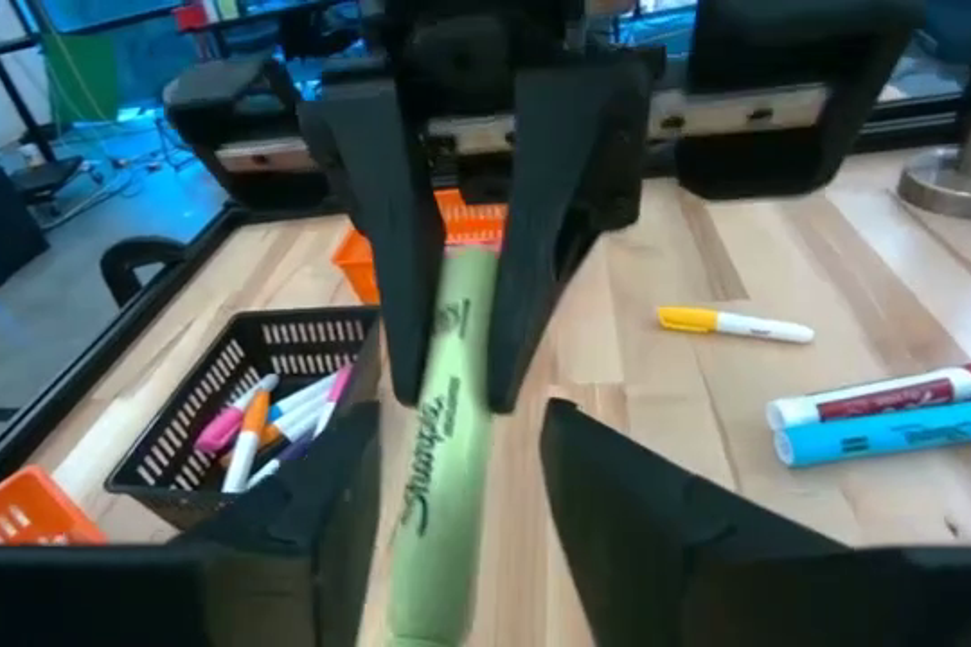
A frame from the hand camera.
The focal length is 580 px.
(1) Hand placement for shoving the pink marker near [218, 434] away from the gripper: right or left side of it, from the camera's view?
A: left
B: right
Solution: B
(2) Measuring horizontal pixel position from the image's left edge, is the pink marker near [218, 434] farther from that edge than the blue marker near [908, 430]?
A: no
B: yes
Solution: A
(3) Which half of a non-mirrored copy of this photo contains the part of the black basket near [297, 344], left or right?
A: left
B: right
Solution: A
